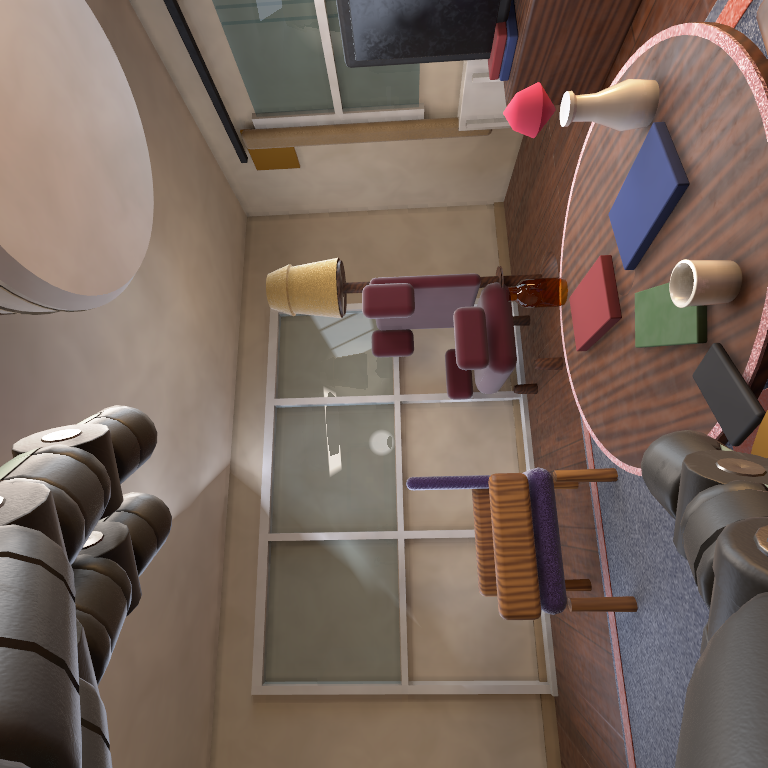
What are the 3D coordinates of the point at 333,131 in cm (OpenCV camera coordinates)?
(-40.1, -200.4, 375.9)

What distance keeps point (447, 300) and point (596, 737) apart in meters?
2.940

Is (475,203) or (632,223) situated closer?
(632,223)

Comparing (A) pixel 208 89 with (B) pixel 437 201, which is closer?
(A) pixel 208 89

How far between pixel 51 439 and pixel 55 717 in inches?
3.41

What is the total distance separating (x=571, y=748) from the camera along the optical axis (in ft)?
10.763

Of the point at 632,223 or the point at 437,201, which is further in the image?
the point at 437,201

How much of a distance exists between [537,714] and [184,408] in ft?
11.649

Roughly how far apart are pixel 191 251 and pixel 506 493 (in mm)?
2924

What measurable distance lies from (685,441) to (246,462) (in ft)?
14.518

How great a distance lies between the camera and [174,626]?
3.206 meters

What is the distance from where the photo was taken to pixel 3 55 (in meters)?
1.356

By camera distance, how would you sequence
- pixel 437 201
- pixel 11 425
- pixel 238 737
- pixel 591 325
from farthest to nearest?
pixel 437 201 > pixel 238 737 > pixel 11 425 > pixel 591 325

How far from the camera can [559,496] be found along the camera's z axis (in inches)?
132.27

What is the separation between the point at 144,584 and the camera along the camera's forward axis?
286.4 centimetres

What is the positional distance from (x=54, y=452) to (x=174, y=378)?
3.500m

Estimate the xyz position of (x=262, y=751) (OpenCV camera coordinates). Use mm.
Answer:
(-945, 2857, 3681)

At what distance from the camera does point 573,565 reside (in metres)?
3.116

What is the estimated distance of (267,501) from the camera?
4095mm

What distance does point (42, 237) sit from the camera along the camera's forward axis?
4.858ft

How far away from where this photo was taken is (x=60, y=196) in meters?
1.565

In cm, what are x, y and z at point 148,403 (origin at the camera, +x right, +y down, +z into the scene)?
(-148.0, 12.3, 297.5)

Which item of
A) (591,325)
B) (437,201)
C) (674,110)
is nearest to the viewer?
(674,110)
